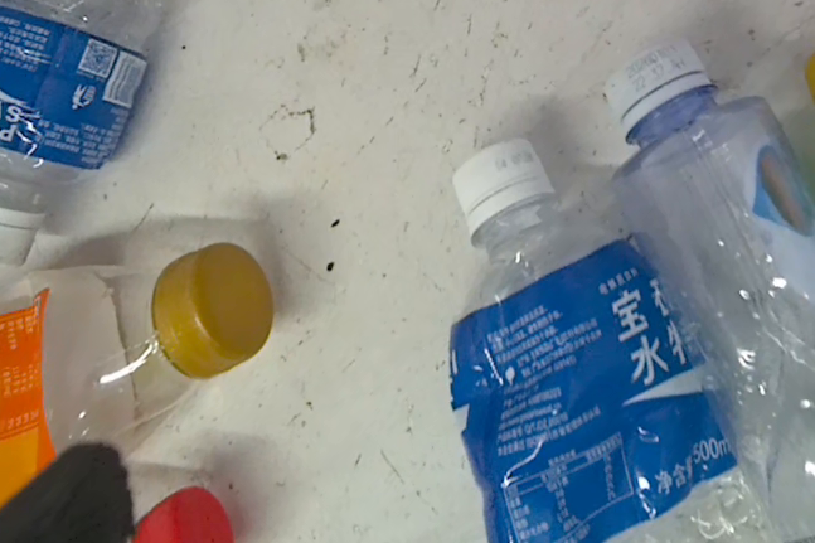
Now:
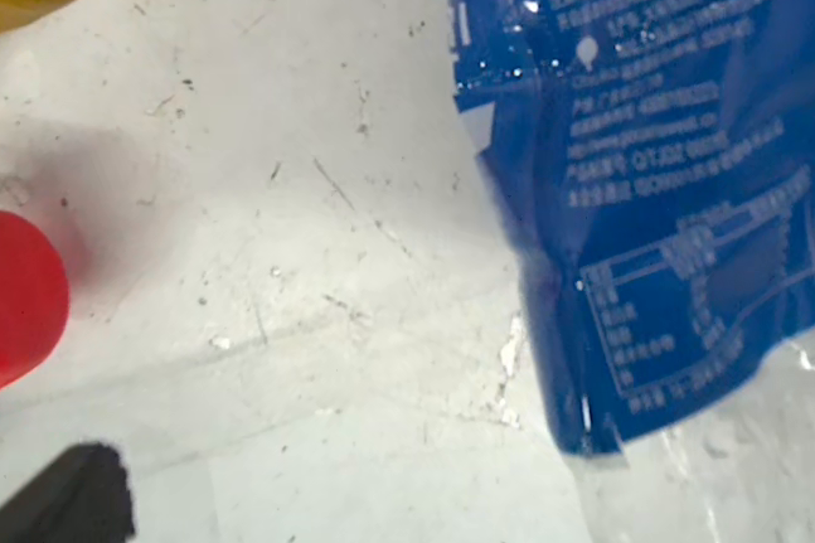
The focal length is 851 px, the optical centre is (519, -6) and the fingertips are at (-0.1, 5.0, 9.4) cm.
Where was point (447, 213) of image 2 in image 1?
[457, 483]
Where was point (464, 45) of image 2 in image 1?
[454, 374]
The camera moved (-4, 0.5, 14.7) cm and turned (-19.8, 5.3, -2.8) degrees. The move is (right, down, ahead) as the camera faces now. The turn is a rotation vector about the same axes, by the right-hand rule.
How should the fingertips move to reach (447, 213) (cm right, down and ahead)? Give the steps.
In image 1: (457, 483)
Lens distortion: small
With the camera's turn undone = (457, 483) rotated by (19.8, -5.3, 2.8) degrees = (374, 144)
Disparity in x = 374 - 447 = -73 px
Pixels from centre = 374 - 519 = -145 px
Depth = (focal length * move right - pixels from centre * move ahead) / disparity = (851 * (-4) - (-145) * 14.7) / (-73) = (-3404 - (-2131.5)) / (-73) = -1272.5 / (-73) = 17.4 cm
Right of the camera ~ -1.5 cm
Down from the camera ~ 4.2 cm
From the fingertips = (right, down, depth) - fingertips = (-1.5, 4.2, 17.4) - (-0.1, 5.0, 9.4) = (-1.4, -0.8, 8.0) cm
Between the fingers? no
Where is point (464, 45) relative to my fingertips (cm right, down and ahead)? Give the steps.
In image 1: (454, 374)
Lens distortion: small
With the camera's turn undone = (454, 374) rotated by (19.8, -5.3, 2.8) degrees = (372, 55)
Disparity in x = 372 - 464 = -92 px
Pixels from centre = 372 - 519 = -147 px
Depth = (focal length * move right - pixels from centre * move ahead) / disparity = (851 * (-4) - (-147) * 14.7) / (-92) = (-3404 - (-2160.9)) / (-92) = -1243.1 / (-92) = 13.5 cm
Right of the camera = (x - centre x) * depth / focal length = (464 - 519) * 13.5 / 851 = -0.9 cm
Down from the camera = (y - centre y) * depth / focal length = (45 - (-6)) * 13.5 / 851 = 0.8 cm
From the fingertips = (right, down, depth) - fingertips = (-0.9, 0.8, 13.5) - (-0.1, 5.0, 9.4) = (-0.8, -4.2, 4.1) cm
Between the fingers? no
